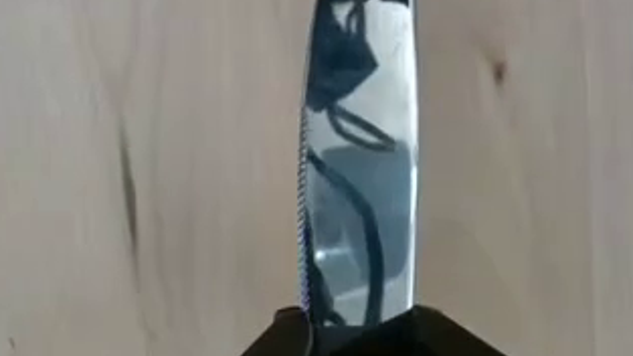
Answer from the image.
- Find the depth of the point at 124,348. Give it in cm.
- 15.8cm.
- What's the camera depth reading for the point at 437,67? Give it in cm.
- 15.7cm.
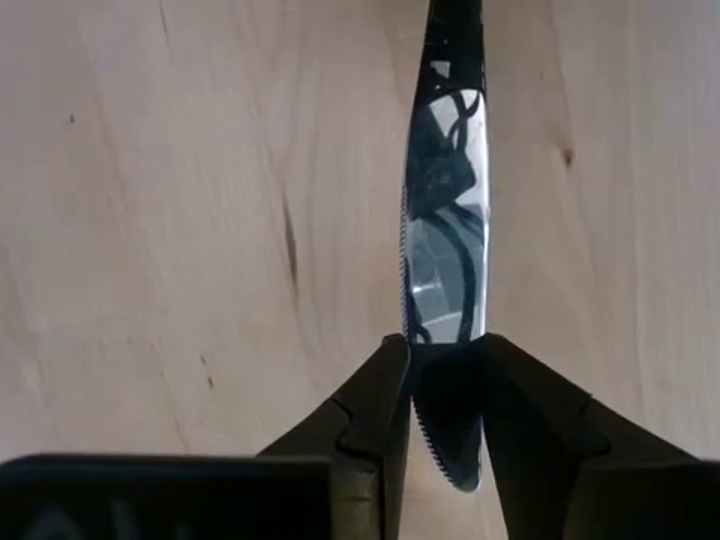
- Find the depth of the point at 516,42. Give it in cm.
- 14.7cm.
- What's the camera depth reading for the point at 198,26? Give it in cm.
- 15.7cm.
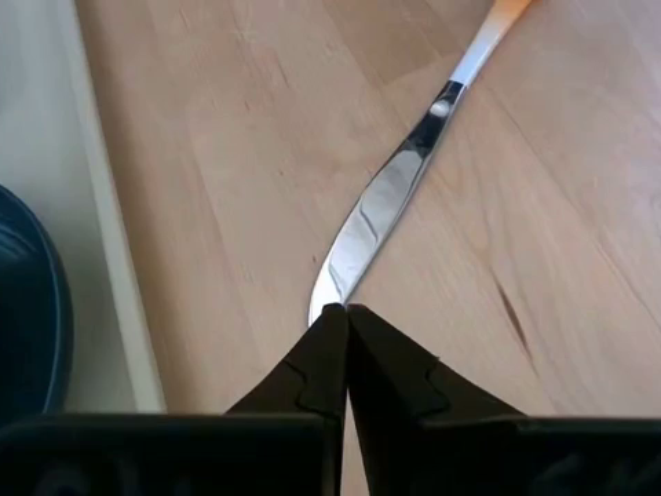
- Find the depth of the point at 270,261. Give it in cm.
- 20.4cm.
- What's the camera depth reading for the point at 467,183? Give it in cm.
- 19.9cm.
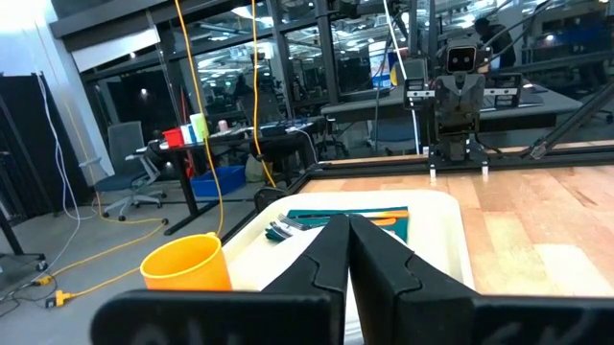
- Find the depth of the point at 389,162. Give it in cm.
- 79.3cm.
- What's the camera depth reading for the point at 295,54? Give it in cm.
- 352.2cm.
